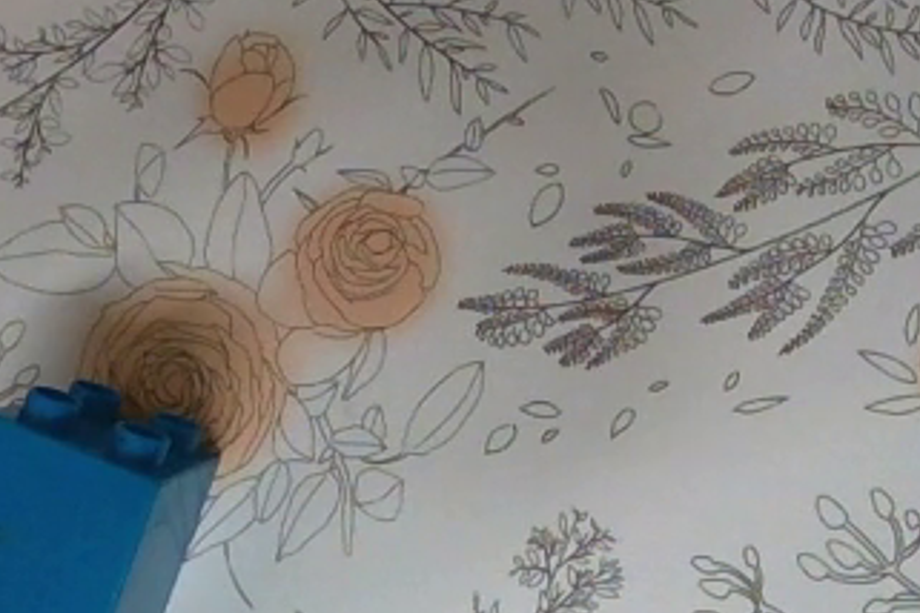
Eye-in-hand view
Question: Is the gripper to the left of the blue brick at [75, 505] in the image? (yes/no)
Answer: No.

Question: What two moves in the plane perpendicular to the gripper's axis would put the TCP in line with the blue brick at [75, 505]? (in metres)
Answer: Left by 0.059 m, down by 0.051 m.

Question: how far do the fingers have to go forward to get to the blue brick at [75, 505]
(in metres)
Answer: 0.064 m.

